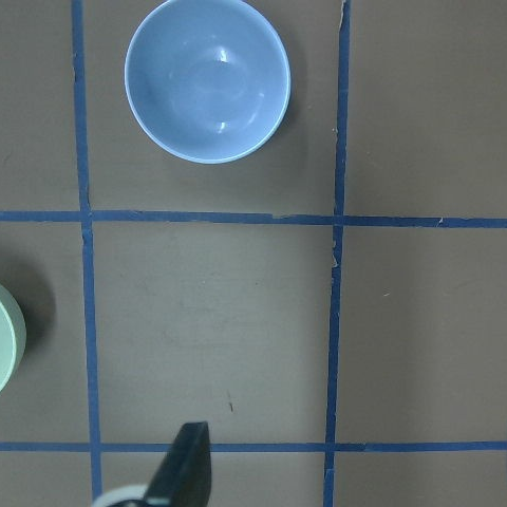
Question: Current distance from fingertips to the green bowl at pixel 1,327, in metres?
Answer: Roughly 0.437 metres.

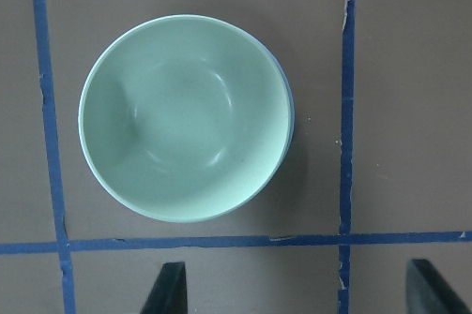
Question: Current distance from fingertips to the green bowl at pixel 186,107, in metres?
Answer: Roughly 0.203 metres.

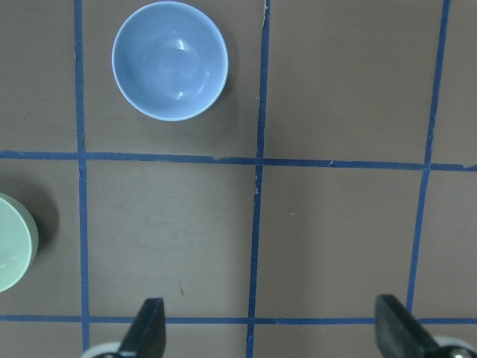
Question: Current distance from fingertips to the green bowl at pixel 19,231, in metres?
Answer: Roughly 0.436 metres.

